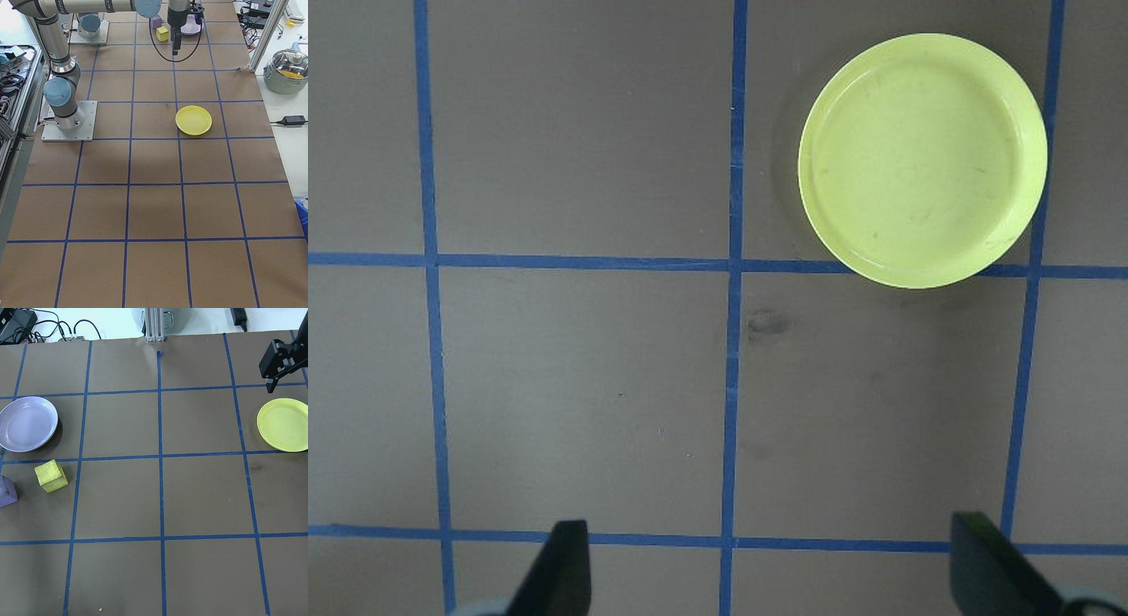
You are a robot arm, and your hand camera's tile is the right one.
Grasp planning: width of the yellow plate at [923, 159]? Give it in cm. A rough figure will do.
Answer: 19 cm
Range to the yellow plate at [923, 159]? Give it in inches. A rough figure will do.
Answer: 18 in
